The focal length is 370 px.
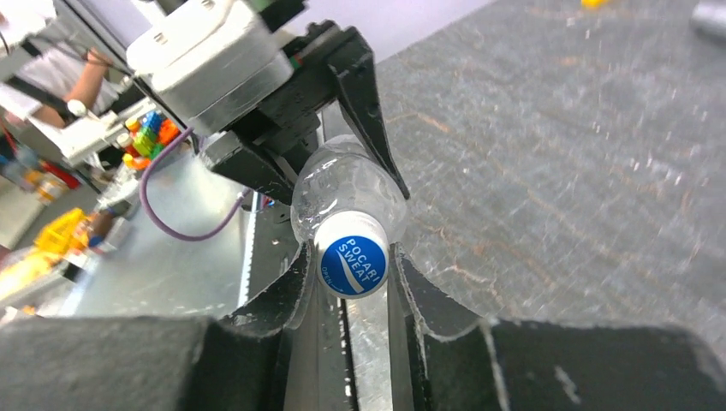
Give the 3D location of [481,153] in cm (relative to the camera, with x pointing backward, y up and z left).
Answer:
(-41.0, 5.9, -13.3)

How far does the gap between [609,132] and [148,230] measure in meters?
0.690

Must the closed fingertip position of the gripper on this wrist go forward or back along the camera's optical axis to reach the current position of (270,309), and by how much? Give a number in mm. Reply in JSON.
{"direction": "back", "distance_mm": 69}

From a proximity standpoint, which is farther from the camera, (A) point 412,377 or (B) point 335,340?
(B) point 335,340

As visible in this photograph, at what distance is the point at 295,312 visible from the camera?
0.261 ft

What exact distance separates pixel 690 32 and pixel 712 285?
30.6cm

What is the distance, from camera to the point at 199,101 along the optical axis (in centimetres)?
12.2

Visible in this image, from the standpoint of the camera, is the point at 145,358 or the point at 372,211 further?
the point at 372,211

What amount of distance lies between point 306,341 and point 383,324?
0.260 metres

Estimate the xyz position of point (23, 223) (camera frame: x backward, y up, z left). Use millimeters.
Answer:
(-3834, -179, 3530)

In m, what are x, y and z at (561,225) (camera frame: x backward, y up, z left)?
(-0.312, -0.016, -0.170)

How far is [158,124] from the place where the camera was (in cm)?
84.2

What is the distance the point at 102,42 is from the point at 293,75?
0.685m

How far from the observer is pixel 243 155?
0.596 ft

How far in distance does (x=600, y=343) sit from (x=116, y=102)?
1.627 metres

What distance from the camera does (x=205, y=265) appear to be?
1.639ft

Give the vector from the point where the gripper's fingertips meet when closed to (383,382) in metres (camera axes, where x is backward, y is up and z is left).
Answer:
(-0.144, -0.123, -0.019)

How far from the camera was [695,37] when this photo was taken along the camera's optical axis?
382 millimetres

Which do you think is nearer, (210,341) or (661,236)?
(210,341)

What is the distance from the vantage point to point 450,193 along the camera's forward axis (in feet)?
1.284

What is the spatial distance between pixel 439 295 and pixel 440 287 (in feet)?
0.803

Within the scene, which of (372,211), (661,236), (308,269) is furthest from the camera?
(661,236)

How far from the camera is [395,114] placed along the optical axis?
0.541 m

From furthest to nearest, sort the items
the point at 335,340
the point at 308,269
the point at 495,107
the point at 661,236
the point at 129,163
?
the point at 129,163 > the point at 495,107 > the point at 335,340 > the point at 661,236 > the point at 308,269

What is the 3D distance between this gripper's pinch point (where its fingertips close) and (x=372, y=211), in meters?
0.023

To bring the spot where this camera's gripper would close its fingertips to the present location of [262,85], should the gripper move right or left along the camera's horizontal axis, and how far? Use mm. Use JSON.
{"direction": "left", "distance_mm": 32}

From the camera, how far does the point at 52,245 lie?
2.411 m
